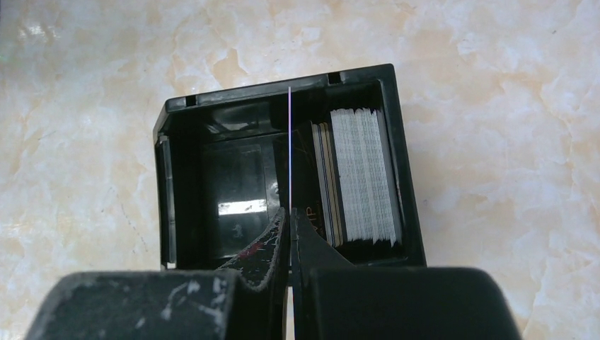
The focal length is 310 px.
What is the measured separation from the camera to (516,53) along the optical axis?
0.24 meters

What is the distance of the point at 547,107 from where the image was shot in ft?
0.78

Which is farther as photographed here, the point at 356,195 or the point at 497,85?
the point at 497,85

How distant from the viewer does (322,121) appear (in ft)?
0.69

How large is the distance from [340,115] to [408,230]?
8.2 centimetres

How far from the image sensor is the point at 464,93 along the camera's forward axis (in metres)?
0.24

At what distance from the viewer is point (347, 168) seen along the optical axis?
0.639 feet

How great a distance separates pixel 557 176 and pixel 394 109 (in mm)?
158

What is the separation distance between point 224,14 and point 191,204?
0.18m

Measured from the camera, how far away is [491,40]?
248mm

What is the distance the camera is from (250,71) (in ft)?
0.89

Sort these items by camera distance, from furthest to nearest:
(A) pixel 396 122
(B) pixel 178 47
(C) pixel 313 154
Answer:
(B) pixel 178 47
(C) pixel 313 154
(A) pixel 396 122

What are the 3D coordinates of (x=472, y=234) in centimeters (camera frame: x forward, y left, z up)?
(23.2, -13.1, -4.8)

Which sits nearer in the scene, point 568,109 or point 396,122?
point 396,122

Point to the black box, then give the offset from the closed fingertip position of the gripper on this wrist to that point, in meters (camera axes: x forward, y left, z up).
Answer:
[170, 177], offset (0.074, 0.091, 0.017)

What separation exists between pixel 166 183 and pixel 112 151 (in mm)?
97

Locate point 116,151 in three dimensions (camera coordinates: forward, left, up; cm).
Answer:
(27.8, 16.8, 1.8)

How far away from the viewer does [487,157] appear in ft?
0.78
